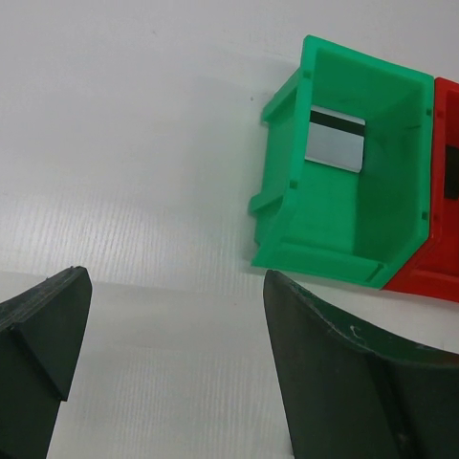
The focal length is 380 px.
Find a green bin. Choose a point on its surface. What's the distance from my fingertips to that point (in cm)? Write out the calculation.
Where the fingertips would meet: at (175, 273), depth ≈ 15.0 cm
Green bin: at (297, 230), depth ≈ 34.4 cm
Ahead = object depth − fingertip depth = 34.4 − 15.0 = 19.4 cm
Right of the fingertips ≈ 10.7 cm
Down from the fingertips ≈ -1.8 cm
Total distance = √(ahead² + right² + down²) = √(19.4² + 10.7² + (-1.8)²) = 22.2 cm
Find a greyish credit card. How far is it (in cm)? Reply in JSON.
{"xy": [336, 141], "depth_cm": 36.0}
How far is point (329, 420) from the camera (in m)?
0.08
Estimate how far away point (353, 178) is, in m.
0.36
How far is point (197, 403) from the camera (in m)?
0.30
